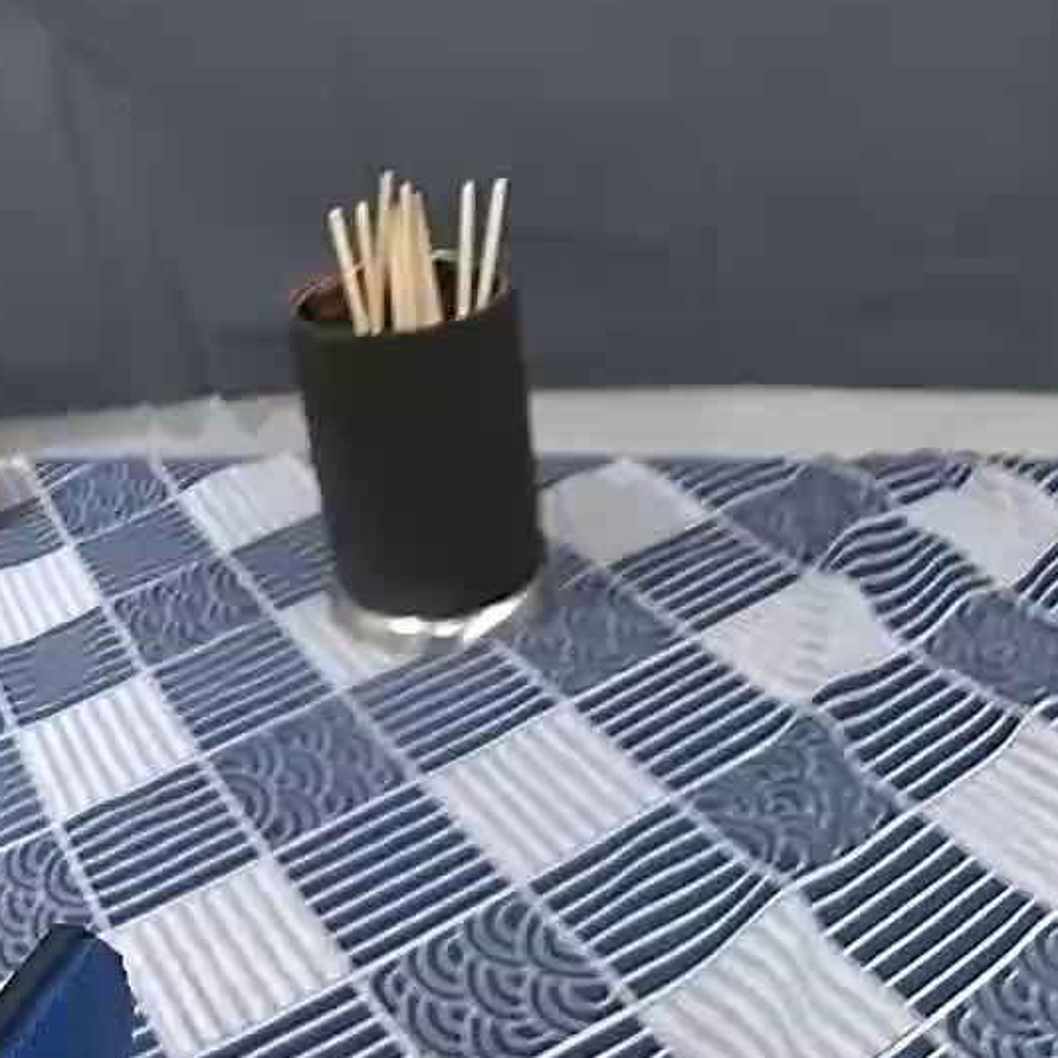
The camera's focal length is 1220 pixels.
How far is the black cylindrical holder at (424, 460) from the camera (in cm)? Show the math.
Real size ≈ 10.0 cm
Edges: (311, 458), (530, 434)
Size in the image = sqrt((530 - 311)^2 + (458 - 434)^2) = 220 px
Depth = focal length * real size / size in the image = 1220 * 10.0 / 220 = 55.5 cm
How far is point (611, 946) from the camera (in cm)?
43.5
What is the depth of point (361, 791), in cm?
50.6
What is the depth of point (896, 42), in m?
0.600
